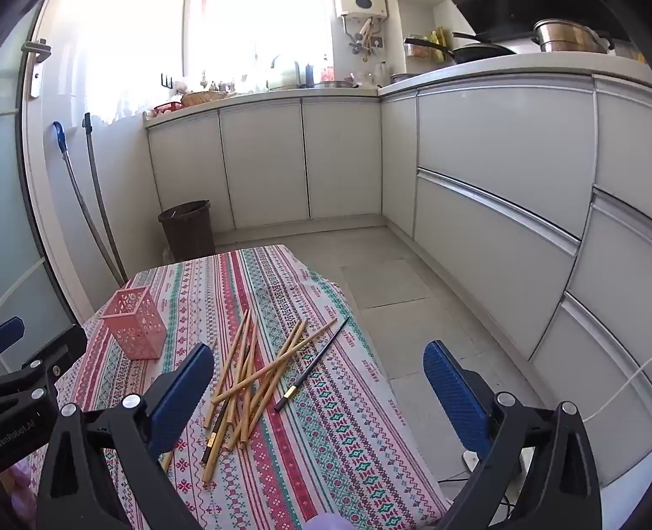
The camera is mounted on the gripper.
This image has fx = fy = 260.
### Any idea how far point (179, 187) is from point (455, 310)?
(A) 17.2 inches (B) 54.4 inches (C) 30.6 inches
B

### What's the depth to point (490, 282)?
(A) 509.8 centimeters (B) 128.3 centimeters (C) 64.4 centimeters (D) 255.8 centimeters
C

